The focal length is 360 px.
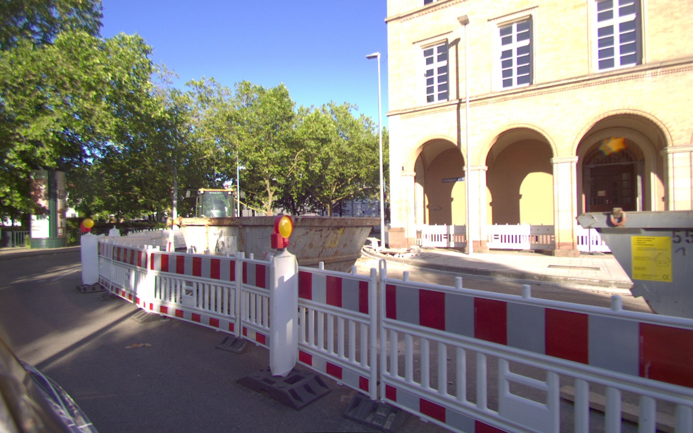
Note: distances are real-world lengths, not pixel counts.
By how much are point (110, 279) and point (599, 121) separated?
48.3 feet

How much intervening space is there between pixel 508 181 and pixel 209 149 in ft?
88.3

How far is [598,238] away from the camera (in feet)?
41.6

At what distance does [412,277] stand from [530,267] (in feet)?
11.3

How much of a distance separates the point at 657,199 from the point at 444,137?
8.14 m

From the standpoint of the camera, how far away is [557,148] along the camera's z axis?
12631 mm

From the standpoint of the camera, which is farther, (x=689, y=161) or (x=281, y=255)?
(x=689, y=161)

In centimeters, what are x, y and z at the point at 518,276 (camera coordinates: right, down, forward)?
(471, 159, 958)

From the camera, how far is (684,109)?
35.4 feet

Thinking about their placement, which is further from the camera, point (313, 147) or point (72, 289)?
point (313, 147)

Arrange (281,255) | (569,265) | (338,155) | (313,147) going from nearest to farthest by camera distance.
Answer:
1. (281,255)
2. (569,265)
3. (313,147)
4. (338,155)

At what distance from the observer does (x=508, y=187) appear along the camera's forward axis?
645 inches

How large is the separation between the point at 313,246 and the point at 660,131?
12.6m

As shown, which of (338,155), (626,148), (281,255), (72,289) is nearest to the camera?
(281,255)

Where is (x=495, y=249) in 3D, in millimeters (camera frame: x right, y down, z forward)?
(6575, 1422, 15376)

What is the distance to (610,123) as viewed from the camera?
14.1m

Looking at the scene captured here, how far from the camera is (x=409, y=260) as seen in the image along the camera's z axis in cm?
1270

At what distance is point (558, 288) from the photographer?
8563mm

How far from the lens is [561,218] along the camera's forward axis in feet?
41.3

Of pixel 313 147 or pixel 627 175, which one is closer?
pixel 627 175

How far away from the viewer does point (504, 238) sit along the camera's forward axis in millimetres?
14539

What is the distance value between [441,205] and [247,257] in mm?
14228

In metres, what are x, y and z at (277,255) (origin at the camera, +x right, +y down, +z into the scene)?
(-0.89, 0.55, 5.02)
